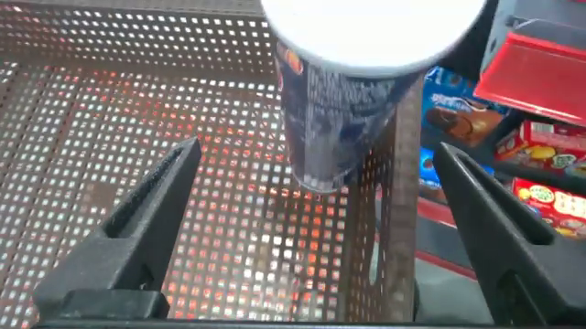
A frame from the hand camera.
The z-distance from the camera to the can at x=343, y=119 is 12.1 centimeters.
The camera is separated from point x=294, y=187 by 28.6 centimeters.
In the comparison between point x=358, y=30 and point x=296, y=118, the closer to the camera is point x=358, y=30.
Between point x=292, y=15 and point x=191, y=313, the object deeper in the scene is point x=191, y=313.
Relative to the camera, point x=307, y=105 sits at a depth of 12.3 centimeters.
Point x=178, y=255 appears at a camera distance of 27.4 centimeters.
